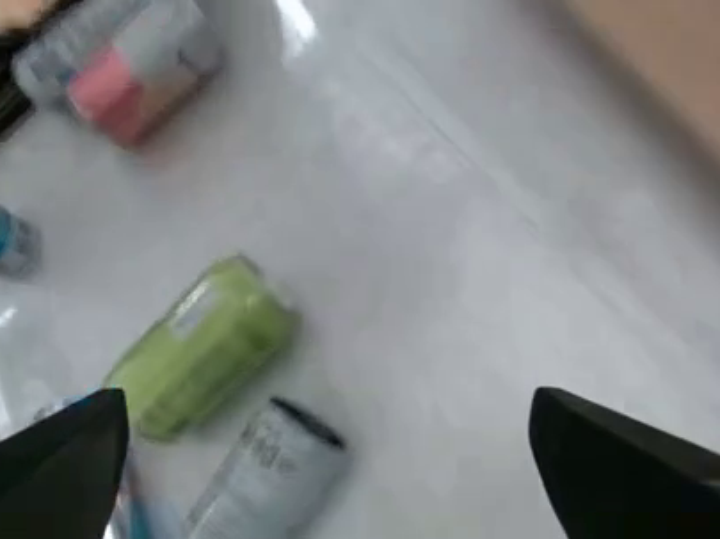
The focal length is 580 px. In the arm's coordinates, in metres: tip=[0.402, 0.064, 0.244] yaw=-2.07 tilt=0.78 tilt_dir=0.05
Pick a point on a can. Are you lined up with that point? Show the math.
Can: at (285, 463)
Spot straight below the gripper: (502, 466)
Offset right in the image ≈ -0.107 m
Offset up in the image ≈ 0.001 m
Image right, in the arm's axes = (cos(yaw), sin(yaw)) = (cos(-2.07), sin(-2.07)) = (-0.479, -0.878)
Image up, in the arm's axes = (-sin(yaw), cos(yaw)) = (0.878, -0.479)
Move = offset right · image right + offset up · image up = -0.107 · (-0.479, -0.878) + 0.001 · (0.878, -0.479) = (0.052, 0.093) m
Goal = tip + move = (0.402, 0.064) + (0.052, 0.093) = (0.454, 0.157) m
Distance to move = √(0.052² + 0.093²) = 0.107 m
Lined up (within 0.02 m)? 0.107 ≥ 0.02, so no
